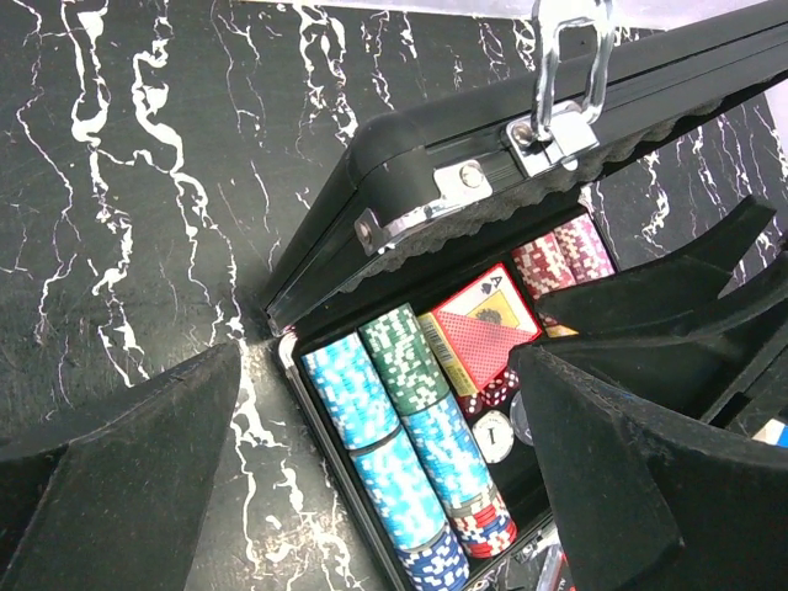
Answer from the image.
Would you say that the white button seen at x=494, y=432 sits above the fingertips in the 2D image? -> No.
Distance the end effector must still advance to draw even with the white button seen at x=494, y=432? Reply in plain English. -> Roughly 79 mm ahead of the tips.
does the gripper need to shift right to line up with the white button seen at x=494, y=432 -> Yes
